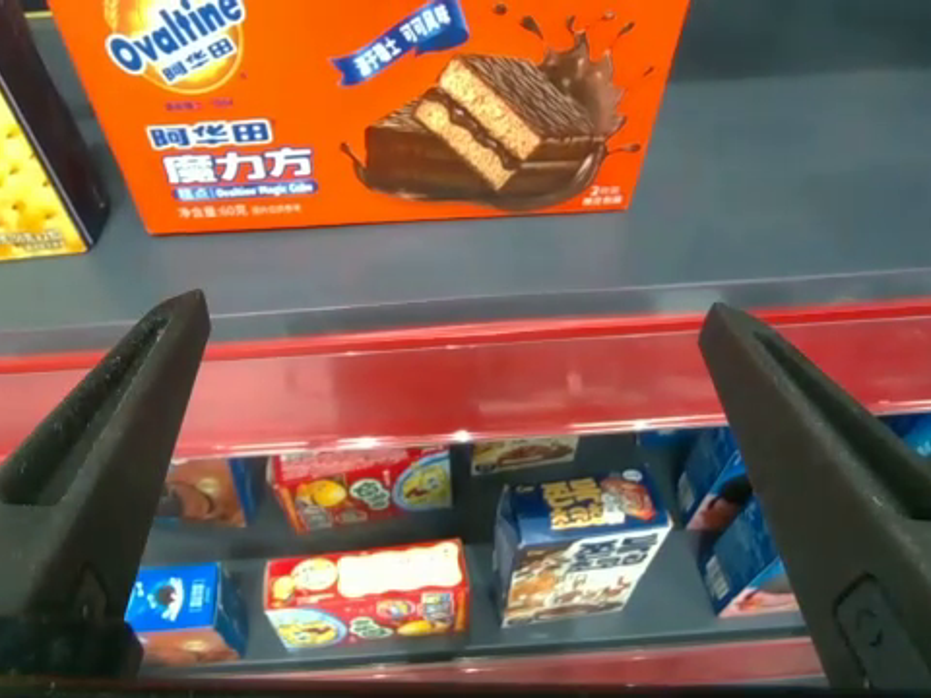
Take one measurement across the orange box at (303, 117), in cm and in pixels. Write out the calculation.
True size ≈ 17.5 cm
Opposite edges: (99, 117), (656, 117)
Apparent size = 656 - 99 = 557 px
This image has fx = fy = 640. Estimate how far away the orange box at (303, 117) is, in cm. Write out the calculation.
Depth = focal length × true size / apparent size = 640 × 17.5 / 557 = 20.1 cm
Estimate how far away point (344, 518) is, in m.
0.57
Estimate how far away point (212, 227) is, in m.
0.23
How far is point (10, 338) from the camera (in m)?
0.21
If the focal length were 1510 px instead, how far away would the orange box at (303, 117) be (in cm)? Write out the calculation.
Depth = focal length × true size / apparent size = 1510 × 17.5 / 557 = 47.4 cm
